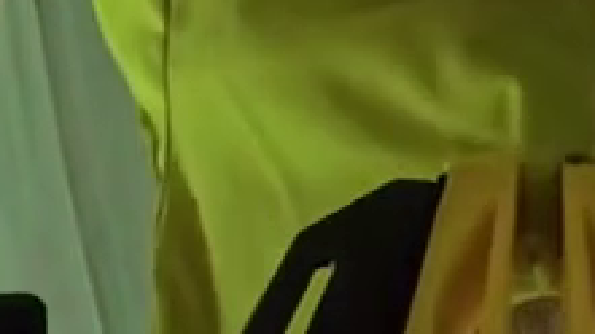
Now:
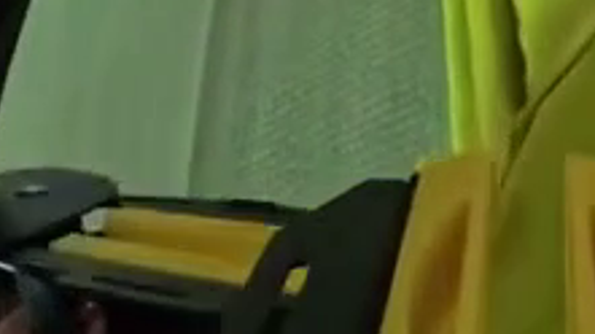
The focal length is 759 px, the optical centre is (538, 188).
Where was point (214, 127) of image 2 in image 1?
[92, 281]
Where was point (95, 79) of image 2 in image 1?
[28, 255]
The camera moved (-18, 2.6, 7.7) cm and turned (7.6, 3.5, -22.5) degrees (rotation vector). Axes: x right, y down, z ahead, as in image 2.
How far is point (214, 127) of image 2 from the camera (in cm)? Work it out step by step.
Match in image 1: (92, 281)
Lens distortion: too large to triangulate
Depth: about 36.7 cm
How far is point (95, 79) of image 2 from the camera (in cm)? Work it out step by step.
Match in image 1: (28, 255)
Lens distortion: too large to triangulate
Depth: about 48.9 cm
